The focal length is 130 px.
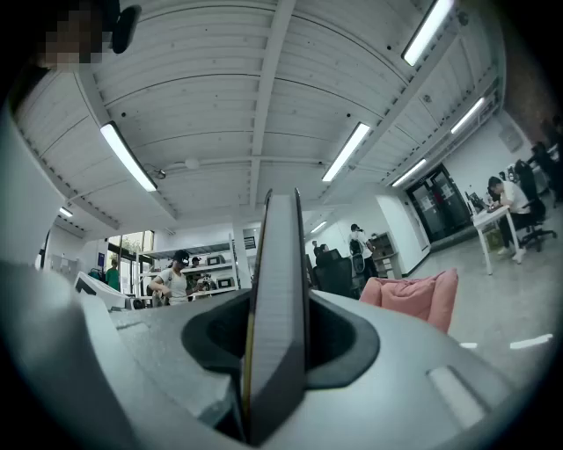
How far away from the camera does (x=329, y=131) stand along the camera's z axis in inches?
75.23

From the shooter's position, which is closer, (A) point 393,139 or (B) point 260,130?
(B) point 260,130

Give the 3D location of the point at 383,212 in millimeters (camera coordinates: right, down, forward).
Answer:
(2843, -388, 3298)

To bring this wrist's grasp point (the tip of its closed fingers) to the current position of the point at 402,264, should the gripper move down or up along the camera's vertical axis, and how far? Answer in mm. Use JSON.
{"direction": "down", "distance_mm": 961}

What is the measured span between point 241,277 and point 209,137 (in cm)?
265.4

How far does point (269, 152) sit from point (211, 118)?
1.063m

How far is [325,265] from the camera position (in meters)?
1.732

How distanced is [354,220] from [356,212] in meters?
0.282

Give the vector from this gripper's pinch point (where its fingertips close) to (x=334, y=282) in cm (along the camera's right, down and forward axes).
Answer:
(65.8, 67.3, 146.2)

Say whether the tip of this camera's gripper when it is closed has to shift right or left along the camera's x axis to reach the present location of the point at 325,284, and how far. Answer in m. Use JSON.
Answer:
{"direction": "right", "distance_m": 0.559}

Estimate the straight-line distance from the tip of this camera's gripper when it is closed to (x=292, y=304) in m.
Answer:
0.035

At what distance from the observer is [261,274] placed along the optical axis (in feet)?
0.269

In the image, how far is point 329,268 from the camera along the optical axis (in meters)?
1.683

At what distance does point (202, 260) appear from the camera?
2.628m

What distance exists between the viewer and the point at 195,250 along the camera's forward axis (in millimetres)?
2499

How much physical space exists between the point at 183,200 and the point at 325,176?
10.082ft

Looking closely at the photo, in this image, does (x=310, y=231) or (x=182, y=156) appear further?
(x=310, y=231)

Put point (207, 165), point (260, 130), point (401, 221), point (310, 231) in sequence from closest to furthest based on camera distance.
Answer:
point (260, 130) → point (207, 165) → point (401, 221) → point (310, 231)

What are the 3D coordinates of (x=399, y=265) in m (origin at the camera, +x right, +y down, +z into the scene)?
(3.114, 1.077, 2.835)

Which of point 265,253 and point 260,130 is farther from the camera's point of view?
point 260,130

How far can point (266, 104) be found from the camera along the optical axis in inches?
46.97

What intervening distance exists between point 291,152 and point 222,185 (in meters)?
1.536

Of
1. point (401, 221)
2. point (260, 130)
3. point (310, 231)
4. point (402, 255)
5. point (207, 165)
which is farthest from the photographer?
point (310, 231)

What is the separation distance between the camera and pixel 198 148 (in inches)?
64.60

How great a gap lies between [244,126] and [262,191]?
5.417 ft

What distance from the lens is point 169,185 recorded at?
203.4 cm

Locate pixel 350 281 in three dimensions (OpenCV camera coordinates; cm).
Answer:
(80.5, 67.4, 144.2)
